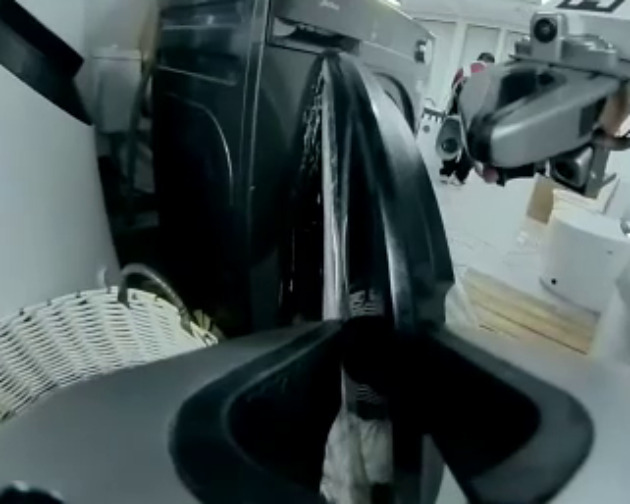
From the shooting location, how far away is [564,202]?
1.73 meters

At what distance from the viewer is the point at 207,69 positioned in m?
0.46

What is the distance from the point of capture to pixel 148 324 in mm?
383

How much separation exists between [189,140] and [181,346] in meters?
0.42

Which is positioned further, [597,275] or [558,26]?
[597,275]

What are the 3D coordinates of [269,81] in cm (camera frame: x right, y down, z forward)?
(-7.5, -24.5, 39.0)

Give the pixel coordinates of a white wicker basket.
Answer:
(36, 357)

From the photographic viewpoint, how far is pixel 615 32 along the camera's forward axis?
0.09m

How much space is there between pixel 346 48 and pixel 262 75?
17.8 cm

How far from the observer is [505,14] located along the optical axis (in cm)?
330.0

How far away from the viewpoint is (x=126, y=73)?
0.98m

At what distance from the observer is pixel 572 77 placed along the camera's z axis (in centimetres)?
11.6

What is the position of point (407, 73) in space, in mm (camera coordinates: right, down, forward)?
(215, -430, 604)

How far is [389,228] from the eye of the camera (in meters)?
0.10

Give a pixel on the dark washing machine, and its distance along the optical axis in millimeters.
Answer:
(232, 132), 456 millimeters

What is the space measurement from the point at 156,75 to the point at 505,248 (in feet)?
8.01

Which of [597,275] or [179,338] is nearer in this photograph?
[179,338]

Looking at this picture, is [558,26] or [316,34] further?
[316,34]

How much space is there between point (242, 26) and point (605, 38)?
0.45 m
